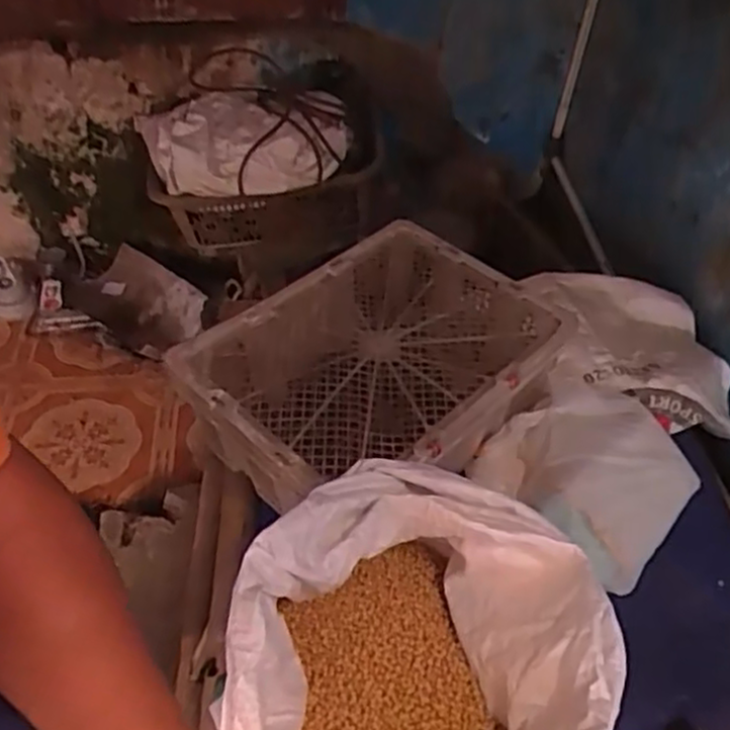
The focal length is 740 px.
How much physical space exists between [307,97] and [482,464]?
2.998 ft

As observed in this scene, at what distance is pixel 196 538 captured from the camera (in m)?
1.521

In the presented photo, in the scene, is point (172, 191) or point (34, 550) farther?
point (172, 191)

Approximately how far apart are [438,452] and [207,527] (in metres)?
0.800

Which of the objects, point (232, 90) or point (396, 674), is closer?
point (396, 674)

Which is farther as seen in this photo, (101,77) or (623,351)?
(101,77)

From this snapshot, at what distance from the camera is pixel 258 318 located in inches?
40.86

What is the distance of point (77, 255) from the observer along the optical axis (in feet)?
6.757

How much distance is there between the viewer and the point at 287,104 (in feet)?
5.199

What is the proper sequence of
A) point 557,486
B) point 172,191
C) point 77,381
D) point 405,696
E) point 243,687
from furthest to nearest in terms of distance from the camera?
point 77,381, point 172,191, point 557,486, point 405,696, point 243,687

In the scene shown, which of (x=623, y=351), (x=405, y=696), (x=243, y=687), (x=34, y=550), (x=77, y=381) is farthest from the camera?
(x=77, y=381)

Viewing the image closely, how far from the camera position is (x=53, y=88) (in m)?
1.709

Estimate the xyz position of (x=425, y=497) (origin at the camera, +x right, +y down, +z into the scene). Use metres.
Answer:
(0.061, 0.134, 0.747)

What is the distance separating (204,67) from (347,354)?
1.011m

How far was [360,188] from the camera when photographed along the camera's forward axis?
63.74 inches

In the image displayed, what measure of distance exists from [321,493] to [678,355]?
0.772 m

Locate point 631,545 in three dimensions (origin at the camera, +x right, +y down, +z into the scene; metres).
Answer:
(0.350, 0.237, 0.973)

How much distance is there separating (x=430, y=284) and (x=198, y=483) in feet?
2.488

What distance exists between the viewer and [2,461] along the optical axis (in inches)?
15.85

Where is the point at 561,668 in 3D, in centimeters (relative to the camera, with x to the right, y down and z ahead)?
(17.6, 27.3, 66.4)

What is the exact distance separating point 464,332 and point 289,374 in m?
0.256

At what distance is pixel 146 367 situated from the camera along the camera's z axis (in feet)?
6.161

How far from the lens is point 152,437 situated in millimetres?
1814
